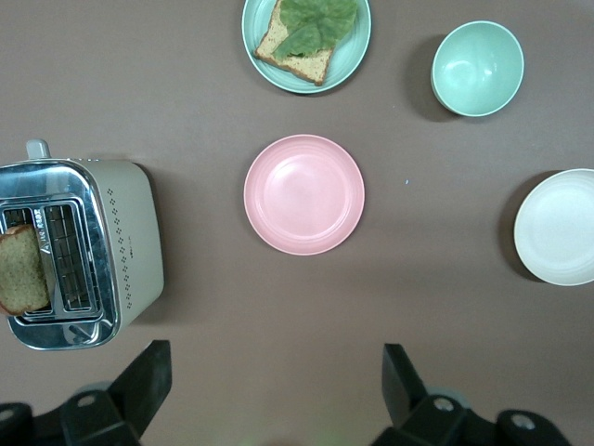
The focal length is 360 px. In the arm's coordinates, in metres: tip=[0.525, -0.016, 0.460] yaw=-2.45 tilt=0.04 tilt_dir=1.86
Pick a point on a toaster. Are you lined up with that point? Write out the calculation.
Toaster: at (89, 208)
Spot straight below the gripper: (298, 230)
Gap right in the picture: about -0.257 m
Gap up in the picture: about 0.055 m
Picture right, in the arm's axes = (cos(yaw), sin(yaw)) = (cos(-2.45), sin(-2.45)) = (-0.770, -0.638)
Picture up, in the arm's axes = (-sin(yaw), cos(yaw)) = (0.638, -0.770)
Move = gap right * picture right + gap up * picture up = -0.257 * (-0.770, -0.638) + 0.055 * (0.638, -0.770) = (0.233, 0.122) m
Goal = tip + move = (0.525, -0.016) + (0.233, 0.122) = (0.758, 0.106) m
Distance to move = sqrt(0.233^2 + 0.122^2) = 0.263 m
Lined up (within 0.02 m)? 0.263 >= 0.02, so no
